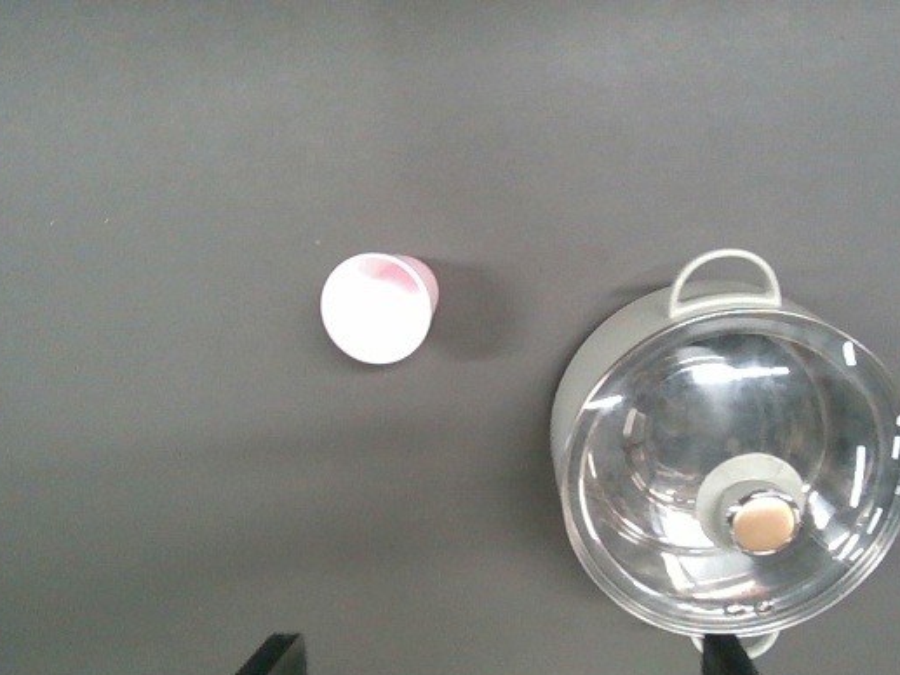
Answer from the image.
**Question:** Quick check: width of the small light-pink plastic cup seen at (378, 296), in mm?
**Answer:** 77 mm

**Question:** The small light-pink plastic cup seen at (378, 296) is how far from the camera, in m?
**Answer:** 0.462 m

